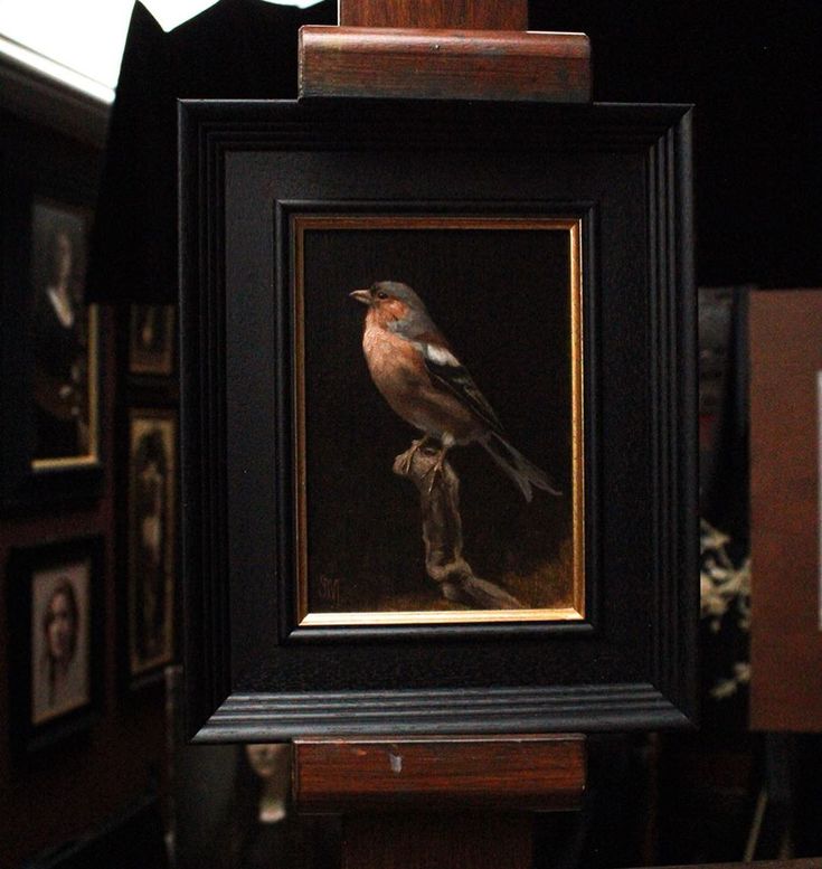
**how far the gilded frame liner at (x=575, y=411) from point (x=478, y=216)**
4.0 inches

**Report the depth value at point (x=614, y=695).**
About 30.3 inches.

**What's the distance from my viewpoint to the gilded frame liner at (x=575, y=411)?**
The camera is 30.4 inches from the gilded frame liner at (x=575, y=411).

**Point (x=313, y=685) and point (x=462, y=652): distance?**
2.7 inches

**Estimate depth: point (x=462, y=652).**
Roughly 30.2 inches.

